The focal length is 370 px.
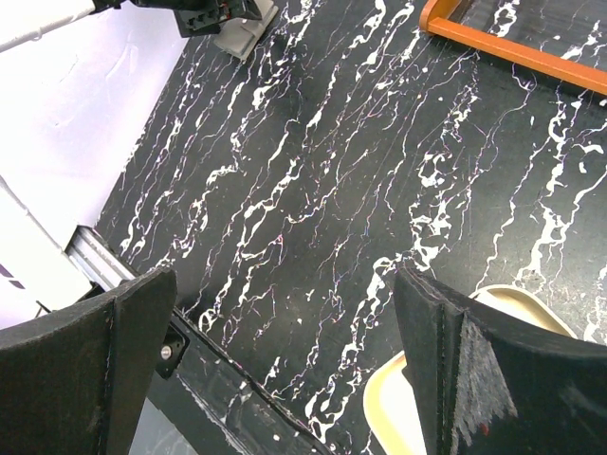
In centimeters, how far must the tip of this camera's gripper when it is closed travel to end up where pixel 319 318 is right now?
31.3

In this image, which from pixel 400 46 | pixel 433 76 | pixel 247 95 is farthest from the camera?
pixel 247 95

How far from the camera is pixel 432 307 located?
108 mm

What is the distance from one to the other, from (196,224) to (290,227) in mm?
179

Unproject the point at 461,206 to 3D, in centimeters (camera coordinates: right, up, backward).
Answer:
(16.8, 2.7, -39.7)

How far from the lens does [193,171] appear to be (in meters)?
0.630

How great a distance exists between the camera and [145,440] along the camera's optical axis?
21.30 inches

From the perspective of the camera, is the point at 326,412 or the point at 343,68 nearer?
the point at 326,412

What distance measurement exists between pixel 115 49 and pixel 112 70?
0.037 metres

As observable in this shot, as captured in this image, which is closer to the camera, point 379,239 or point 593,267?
point 593,267

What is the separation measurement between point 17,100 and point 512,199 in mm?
741

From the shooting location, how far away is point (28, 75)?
1.975 feet

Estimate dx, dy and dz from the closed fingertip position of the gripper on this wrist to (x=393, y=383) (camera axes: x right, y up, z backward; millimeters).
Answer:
(96, -134, -217)

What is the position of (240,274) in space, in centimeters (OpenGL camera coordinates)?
(-8.9, -6.1, -52.5)

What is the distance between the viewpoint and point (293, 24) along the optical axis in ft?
1.947

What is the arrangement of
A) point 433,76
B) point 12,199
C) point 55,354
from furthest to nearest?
1. point 433,76
2. point 12,199
3. point 55,354

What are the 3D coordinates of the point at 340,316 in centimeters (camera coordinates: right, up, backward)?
(4.3, -9.9, -43.5)

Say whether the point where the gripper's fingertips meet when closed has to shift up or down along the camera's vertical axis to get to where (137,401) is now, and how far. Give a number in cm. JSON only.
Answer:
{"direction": "down", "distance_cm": 3.5}

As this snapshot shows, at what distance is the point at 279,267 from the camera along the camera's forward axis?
495 mm

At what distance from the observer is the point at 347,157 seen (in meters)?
0.483

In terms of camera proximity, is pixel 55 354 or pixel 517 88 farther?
pixel 517 88

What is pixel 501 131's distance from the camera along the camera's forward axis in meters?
0.395

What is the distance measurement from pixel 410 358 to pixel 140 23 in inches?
30.82

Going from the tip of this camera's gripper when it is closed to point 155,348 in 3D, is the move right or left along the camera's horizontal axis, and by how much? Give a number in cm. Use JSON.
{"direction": "left", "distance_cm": 4.2}

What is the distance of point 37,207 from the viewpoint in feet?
2.267

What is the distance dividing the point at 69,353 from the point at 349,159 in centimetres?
43.3

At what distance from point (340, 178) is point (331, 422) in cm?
28.8
